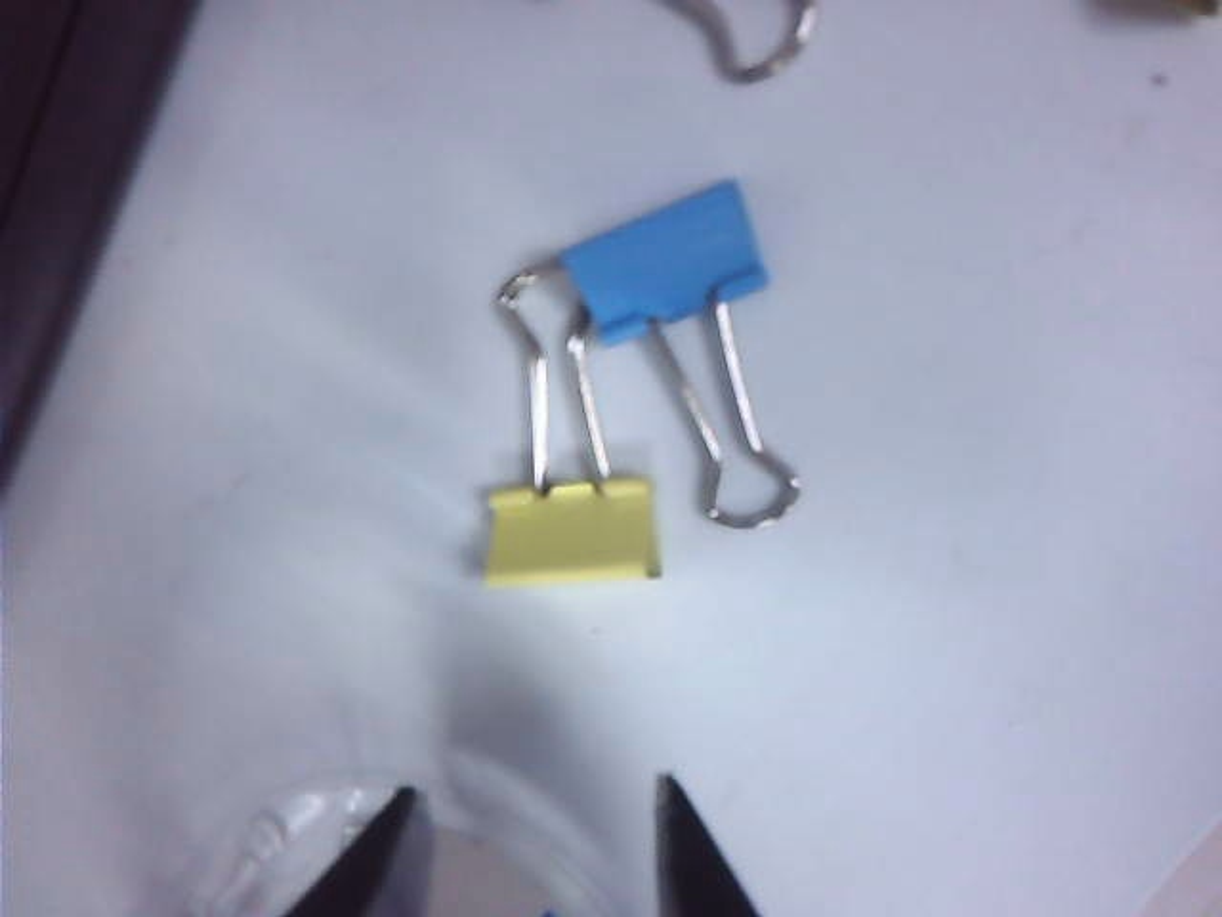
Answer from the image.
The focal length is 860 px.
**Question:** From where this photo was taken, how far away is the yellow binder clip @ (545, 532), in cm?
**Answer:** approx. 13.1 cm

